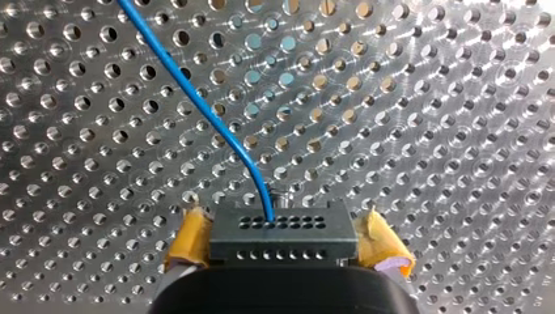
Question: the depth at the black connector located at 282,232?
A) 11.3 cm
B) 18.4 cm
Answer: A)

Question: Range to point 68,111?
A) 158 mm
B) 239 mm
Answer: B)

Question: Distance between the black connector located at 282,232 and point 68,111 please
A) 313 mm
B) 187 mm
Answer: B)

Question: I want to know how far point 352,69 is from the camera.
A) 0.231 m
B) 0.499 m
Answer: A)

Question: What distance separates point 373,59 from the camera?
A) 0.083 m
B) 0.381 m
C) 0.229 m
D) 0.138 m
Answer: C)

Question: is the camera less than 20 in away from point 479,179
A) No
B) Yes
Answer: B)

